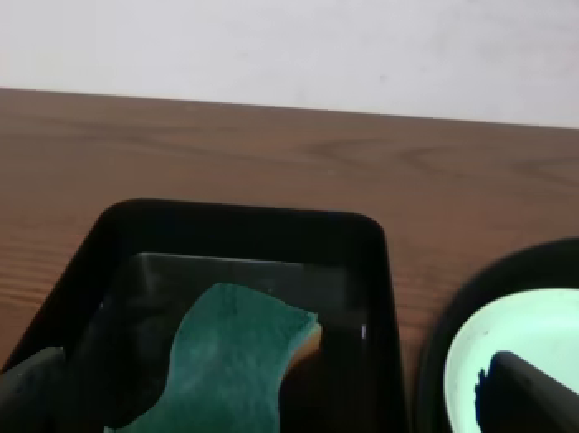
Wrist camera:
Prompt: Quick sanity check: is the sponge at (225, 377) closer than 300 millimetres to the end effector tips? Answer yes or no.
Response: Yes.

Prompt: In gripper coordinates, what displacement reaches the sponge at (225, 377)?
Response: 25 millimetres to the left, 122 millimetres down and 120 millimetres forward.

